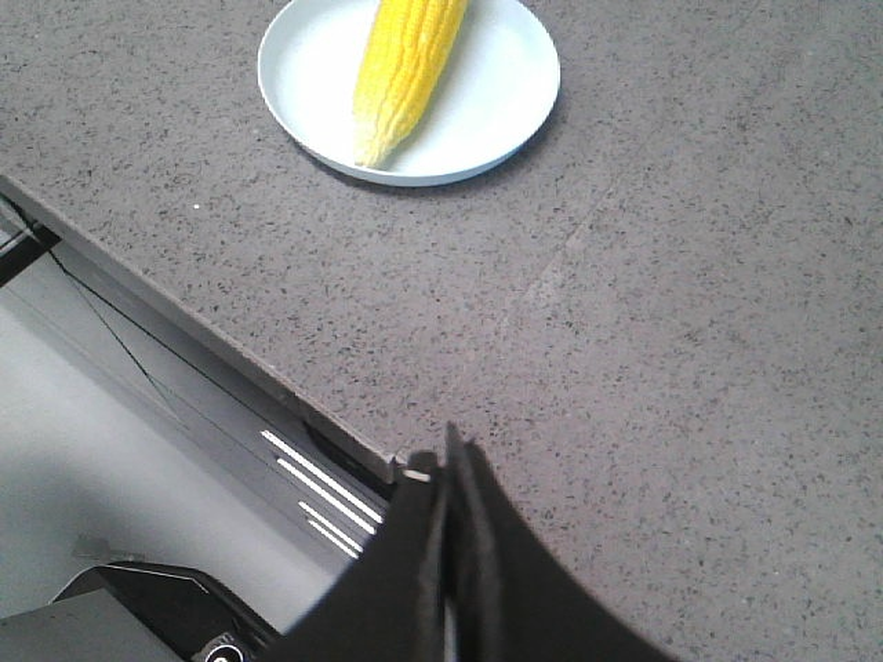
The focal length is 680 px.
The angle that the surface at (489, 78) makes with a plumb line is 87°.
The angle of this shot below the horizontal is 62°.
